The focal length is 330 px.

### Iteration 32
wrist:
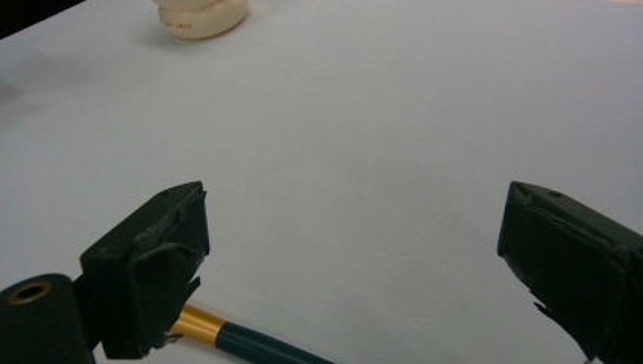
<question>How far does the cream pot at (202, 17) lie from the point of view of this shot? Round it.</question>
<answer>35 centimeters, roughly.</answer>
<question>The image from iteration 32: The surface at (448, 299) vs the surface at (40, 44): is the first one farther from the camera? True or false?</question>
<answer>false</answer>
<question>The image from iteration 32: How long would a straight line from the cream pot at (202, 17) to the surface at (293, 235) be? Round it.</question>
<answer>Best guess: 28 centimeters.</answer>

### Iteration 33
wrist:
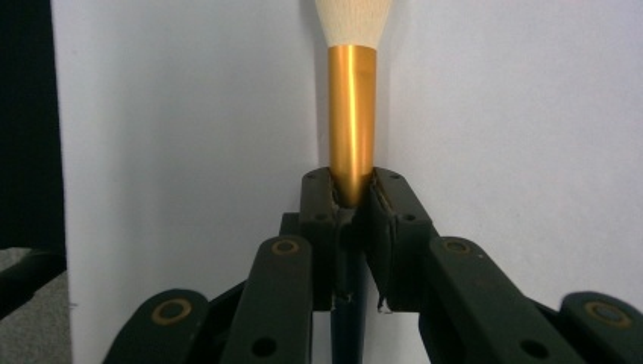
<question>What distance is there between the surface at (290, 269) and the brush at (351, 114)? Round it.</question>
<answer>About 4 centimeters.</answer>
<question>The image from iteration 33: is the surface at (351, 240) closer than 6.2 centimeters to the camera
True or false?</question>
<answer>false</answer>
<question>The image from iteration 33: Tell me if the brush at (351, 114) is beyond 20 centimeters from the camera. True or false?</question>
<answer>false</answer>

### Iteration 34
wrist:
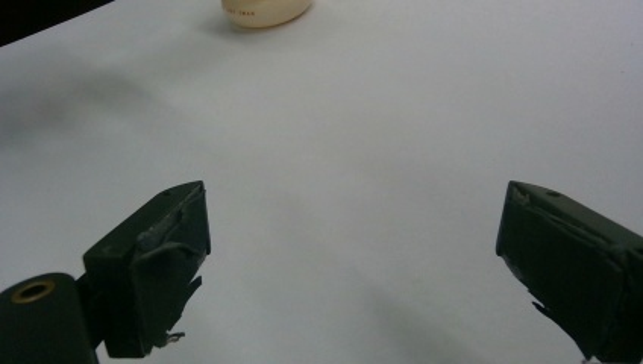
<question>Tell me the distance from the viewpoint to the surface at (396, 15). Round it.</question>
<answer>33 centimeters.</answer>
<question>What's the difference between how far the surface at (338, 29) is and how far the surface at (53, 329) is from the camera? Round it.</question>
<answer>That's about 27 centimeters.</answer>
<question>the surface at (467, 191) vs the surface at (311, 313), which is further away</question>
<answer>Looks like the surface at (467, 191).</answer>
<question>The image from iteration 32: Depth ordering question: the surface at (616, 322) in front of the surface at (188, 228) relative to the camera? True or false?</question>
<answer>true</answer>
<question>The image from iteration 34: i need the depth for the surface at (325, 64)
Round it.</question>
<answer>Maybe 29 centimeters.</answer>
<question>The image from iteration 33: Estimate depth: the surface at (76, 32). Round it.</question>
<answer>Roughly 11 centimeters.</answer>
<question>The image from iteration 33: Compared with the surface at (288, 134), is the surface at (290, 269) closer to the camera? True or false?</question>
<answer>true</answer>
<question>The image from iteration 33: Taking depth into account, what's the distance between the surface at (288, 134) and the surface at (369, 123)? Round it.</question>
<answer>Approximately 3 centimeters.</answer>
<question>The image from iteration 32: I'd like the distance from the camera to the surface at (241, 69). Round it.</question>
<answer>I'd say 32 centimeters.</answer>
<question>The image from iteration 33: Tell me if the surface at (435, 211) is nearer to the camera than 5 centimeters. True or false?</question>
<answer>false</answer>
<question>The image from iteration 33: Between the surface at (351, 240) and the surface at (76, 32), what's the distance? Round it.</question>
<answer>Close to 11 centimeters.</answer>
